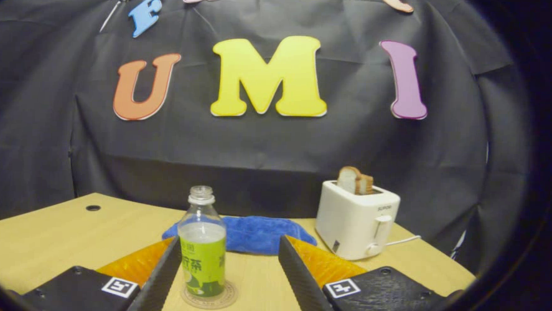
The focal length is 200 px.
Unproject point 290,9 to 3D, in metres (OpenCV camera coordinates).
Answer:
(0.098, -0.630, 0.571)

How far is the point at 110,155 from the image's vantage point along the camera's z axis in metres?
0.639

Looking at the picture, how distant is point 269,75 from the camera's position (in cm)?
58.7

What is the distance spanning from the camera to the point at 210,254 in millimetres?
197

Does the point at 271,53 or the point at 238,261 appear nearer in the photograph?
the point at 238,261

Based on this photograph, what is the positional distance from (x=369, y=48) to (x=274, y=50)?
337mm

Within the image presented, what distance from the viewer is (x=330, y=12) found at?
554 millimetres

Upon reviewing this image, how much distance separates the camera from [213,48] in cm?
59.9

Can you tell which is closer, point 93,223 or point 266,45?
point 93,223

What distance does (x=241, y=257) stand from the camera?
37.9cm

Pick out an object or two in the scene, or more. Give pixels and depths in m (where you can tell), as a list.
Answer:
- green-labelled water bottle (202, 246)
- blue towel (257, 234): 0.462 m
- round coaster (210, 303)

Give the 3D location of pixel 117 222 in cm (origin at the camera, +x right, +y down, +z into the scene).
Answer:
(-44.2, 23.2, 41.1)

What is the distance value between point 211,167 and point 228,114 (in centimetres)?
19.5

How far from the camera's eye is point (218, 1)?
1.913ft

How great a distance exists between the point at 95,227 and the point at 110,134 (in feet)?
1.655

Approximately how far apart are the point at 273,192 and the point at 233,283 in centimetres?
35.5

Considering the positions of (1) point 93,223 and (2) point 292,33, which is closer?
(1) point 93,223

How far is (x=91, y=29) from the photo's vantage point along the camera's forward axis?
0.569 meters
